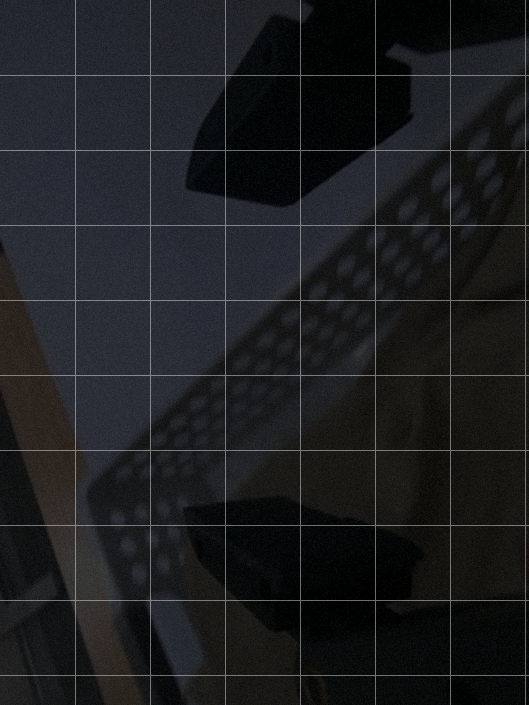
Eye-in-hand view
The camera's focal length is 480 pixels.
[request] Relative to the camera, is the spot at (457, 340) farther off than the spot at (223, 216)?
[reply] no
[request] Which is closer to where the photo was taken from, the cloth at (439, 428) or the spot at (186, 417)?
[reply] the cloth at (439, 428)
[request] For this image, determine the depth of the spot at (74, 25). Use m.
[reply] ~0.452 meters
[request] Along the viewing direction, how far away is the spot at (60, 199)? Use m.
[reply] ~0.425 meters
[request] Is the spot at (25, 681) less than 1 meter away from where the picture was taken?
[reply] no
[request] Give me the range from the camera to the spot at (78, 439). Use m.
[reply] ~0.370 meters
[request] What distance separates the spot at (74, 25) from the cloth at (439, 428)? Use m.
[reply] ~0.489 meters
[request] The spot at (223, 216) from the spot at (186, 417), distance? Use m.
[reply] ~0.151 meters
